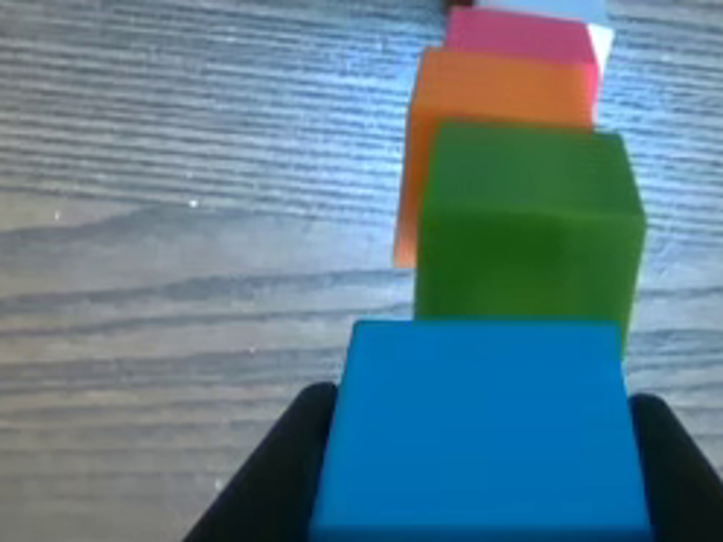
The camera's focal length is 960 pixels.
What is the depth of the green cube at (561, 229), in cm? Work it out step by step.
Actual size: about 2.6 cm
Edge pixels: (421, 215), (641, 237)
Size in pixels = sqrt((641 - 421)^2 + (237 - 215)^2) = 221 px
Depth = focal length * actual size / size in pixels = 960 * 2.6 / 221 = 11.3 cm
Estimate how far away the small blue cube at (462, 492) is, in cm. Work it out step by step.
Actual size: about 2.4 cm
Edge pixels: (319, 492), (642, 492)
Size in pixels = 642 - 319 = 323 px
Depth = focal length * actual size / size in pixels = 960 * 2.4 / 323 = 7.1 cm
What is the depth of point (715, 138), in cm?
21.3
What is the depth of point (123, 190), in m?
0.22
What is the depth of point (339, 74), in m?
0.21
